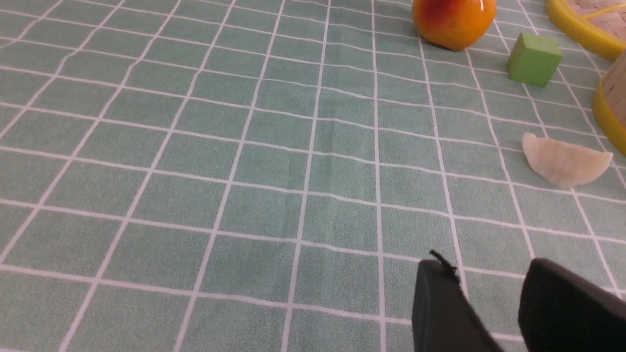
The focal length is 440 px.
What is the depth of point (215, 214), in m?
0.254
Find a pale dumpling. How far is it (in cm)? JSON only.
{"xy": [566, 163], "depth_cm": 32.0}
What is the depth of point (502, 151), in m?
0.337
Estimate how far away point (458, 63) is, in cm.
42.4
